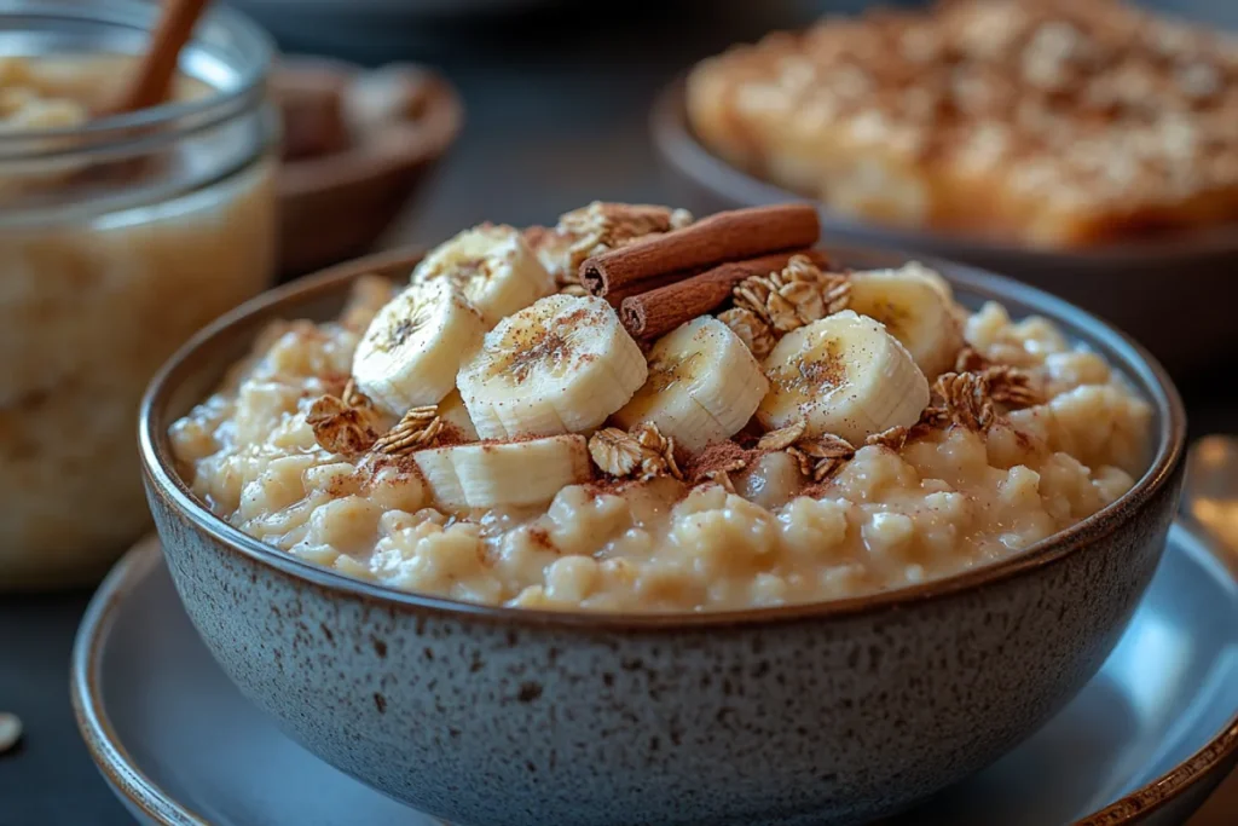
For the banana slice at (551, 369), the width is 27 millimetres.
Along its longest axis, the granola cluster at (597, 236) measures 26 millimetres.
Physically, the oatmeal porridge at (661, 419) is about 146 millimetres in length.
